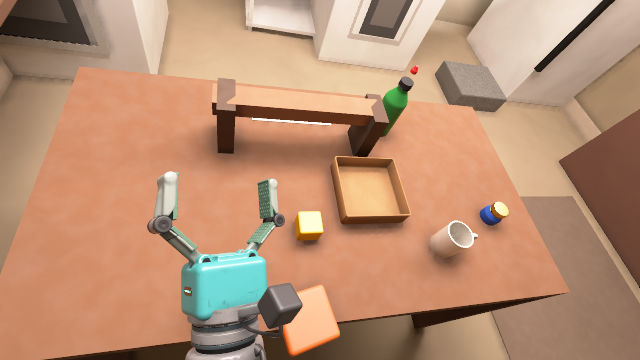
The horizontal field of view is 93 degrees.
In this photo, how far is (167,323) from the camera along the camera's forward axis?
572 mm

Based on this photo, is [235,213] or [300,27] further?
[300,27]

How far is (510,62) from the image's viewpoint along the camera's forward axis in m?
2.633

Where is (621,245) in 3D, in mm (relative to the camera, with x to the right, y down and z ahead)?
(2005, 435, 2038)

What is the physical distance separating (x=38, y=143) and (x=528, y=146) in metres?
3.153

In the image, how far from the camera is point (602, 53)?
2376mm

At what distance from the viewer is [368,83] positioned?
2.337 m

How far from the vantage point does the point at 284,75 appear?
2.140m

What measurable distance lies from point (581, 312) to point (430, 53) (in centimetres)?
223.9

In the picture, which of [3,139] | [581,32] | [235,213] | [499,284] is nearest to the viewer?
[235,213]

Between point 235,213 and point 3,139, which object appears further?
point 3,139

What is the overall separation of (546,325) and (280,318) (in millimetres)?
1967

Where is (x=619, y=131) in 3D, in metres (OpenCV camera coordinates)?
(2.010, -0.326, 2.057)

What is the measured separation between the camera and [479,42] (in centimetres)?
296.2

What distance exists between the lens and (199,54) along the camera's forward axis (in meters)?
2.033

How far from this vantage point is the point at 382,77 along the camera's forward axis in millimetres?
2424

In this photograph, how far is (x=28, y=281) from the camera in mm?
551

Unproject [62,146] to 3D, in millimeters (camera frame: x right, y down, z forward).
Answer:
(-585, -76, 697)

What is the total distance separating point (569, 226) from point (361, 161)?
200.0cm

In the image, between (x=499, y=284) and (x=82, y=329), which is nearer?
(x=82, y=329)

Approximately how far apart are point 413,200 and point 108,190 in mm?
761

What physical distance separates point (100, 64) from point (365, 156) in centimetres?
156.7

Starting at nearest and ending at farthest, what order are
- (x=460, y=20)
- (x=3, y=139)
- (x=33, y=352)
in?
(x=33, y=352), (x=3, y=139), (x=460, y=20)
